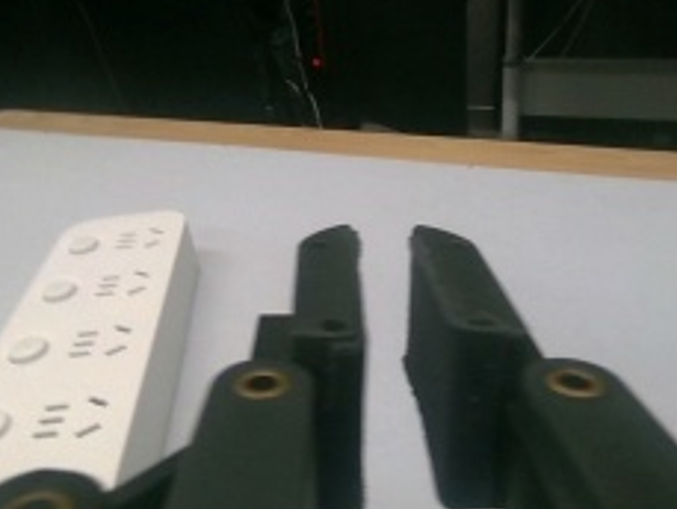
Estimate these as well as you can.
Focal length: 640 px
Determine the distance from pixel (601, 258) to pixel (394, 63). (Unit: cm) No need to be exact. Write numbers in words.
one hundred ninety-one centimetres
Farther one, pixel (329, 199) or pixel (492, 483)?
pixel (329, 199)
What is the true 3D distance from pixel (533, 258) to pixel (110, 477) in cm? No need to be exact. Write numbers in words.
twenty-four centimetres
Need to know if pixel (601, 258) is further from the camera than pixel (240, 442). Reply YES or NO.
YES
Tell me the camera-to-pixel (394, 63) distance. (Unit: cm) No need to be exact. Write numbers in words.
two hundred fourteen centimetres
